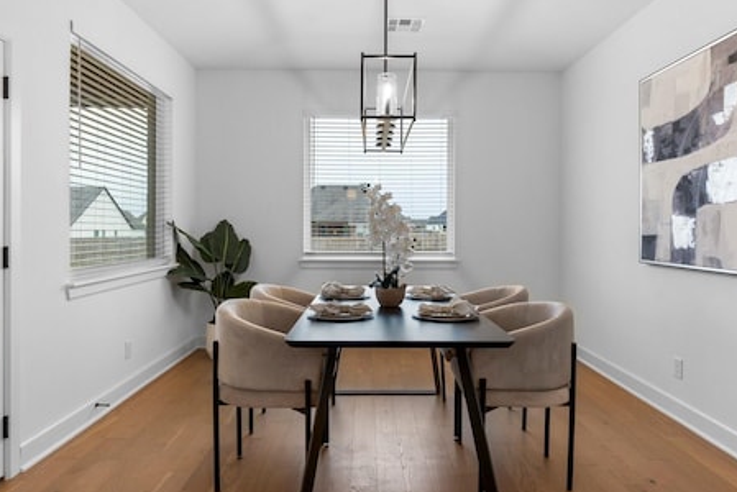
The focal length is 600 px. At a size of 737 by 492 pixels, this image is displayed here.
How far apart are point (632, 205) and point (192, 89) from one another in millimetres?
3923

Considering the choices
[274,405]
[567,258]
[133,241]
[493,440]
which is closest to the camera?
[274,405]

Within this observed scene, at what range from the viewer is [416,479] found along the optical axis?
8.83 ft

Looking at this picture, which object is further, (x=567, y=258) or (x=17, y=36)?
(x=567, y=258)

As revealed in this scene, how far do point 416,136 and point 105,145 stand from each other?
2933 millimetres

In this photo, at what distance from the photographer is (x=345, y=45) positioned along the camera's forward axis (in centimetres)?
484

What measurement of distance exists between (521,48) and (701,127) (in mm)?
2048

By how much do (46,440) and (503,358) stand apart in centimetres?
225

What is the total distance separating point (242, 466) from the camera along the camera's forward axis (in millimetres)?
2861

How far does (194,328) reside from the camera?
5.57 meters

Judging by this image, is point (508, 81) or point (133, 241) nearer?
point (133, 241)

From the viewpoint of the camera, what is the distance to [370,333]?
235 centimetres

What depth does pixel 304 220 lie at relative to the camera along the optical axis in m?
5.75

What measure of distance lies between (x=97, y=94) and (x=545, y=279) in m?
4.14

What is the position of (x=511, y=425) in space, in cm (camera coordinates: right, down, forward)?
(81, 102, 345)

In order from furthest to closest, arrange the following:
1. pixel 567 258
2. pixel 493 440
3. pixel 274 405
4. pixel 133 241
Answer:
1. pixel 567 258
2. pixel 133 241
3. pixel 493 440
4. pixel 274 405

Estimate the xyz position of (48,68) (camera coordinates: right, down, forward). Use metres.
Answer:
(-1.63, -0.91, 3.05)

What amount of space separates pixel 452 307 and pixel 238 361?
97 centimetres

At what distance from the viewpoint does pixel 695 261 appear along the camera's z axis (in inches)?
131

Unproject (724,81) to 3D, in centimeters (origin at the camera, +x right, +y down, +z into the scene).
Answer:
(181, -84, 301)

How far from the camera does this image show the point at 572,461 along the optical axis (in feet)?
8.49

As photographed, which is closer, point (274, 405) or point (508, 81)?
point (274, 405)

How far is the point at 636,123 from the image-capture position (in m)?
4.10
